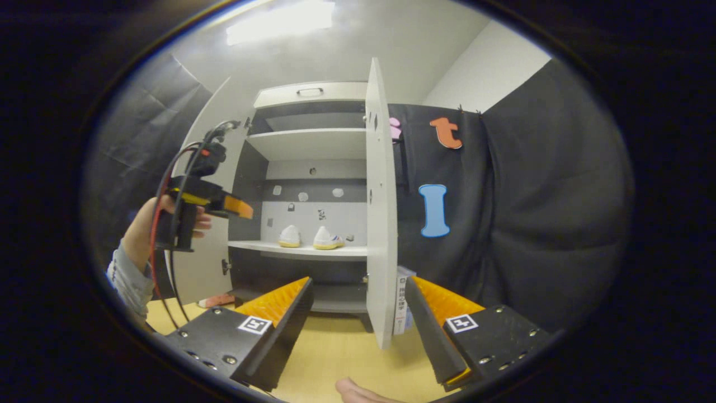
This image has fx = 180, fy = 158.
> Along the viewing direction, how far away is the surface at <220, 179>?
Maybe 43.3 cm.
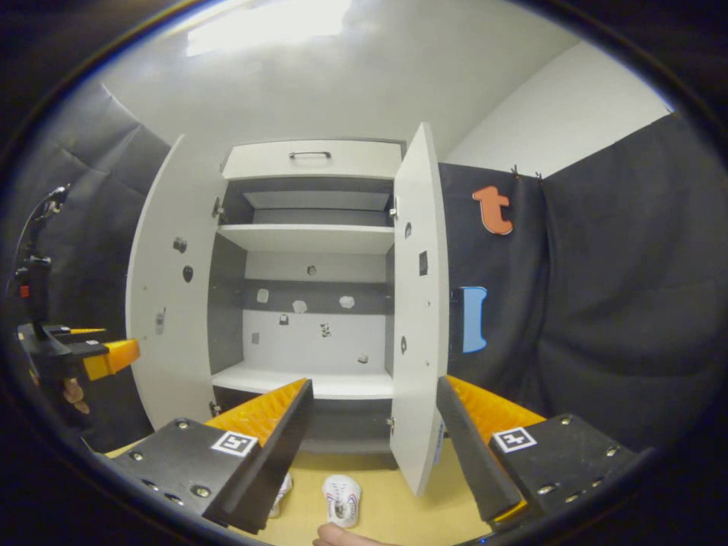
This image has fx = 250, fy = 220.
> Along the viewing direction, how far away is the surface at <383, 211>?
Maybe 86.7 cm.
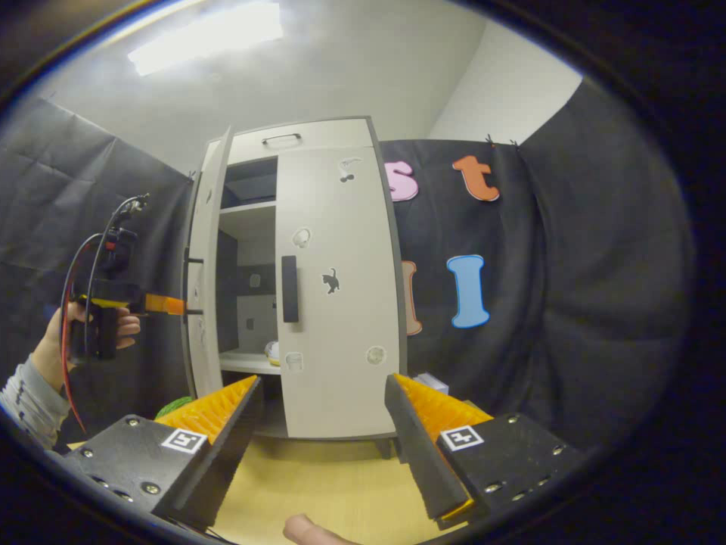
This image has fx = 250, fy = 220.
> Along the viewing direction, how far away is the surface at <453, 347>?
Maybe 90.9 cm.
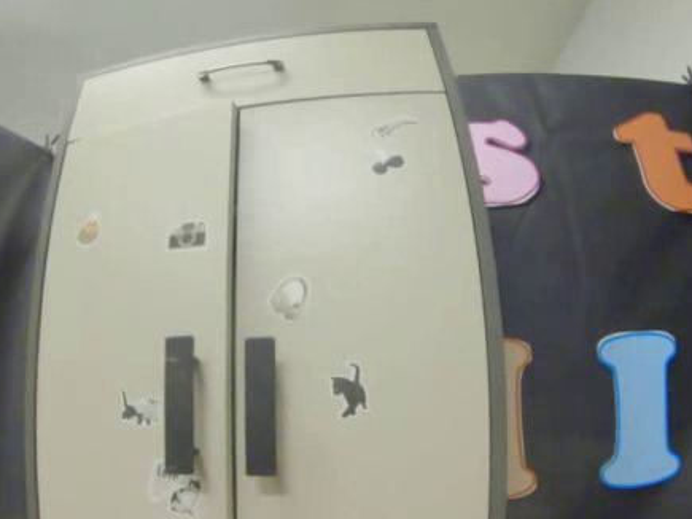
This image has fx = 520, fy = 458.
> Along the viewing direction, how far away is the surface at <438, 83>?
Maybe 63.4 cm.
